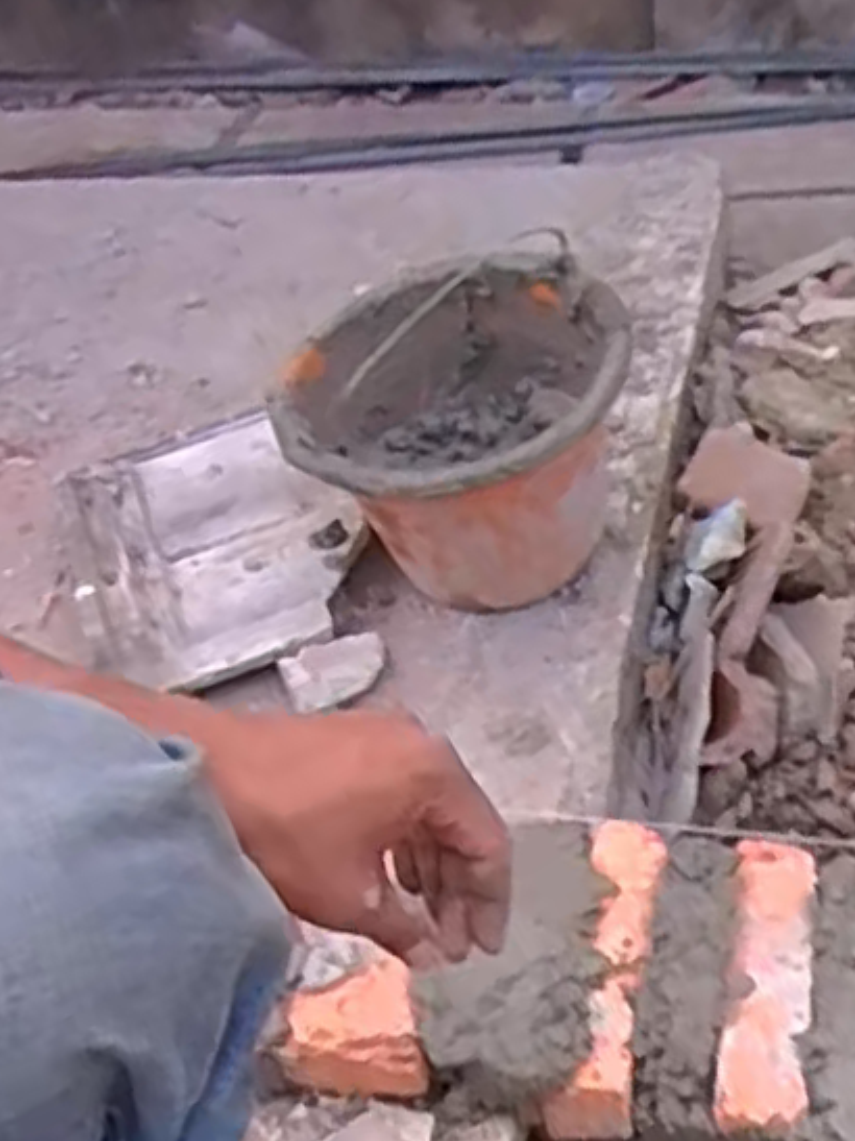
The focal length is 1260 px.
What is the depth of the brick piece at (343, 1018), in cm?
65.4
